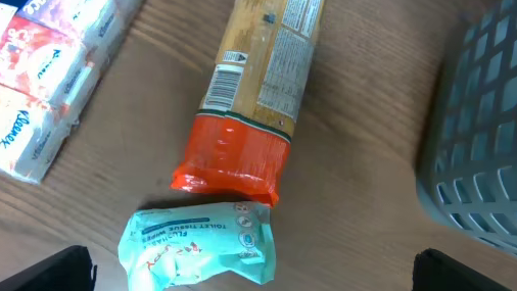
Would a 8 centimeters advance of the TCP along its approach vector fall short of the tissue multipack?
Yes.
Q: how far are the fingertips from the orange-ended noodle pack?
22.6 centimeters.
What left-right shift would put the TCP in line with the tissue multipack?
16.4 centimeters to the left.
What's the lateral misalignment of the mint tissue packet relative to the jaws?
3.7 centimeters to the left.
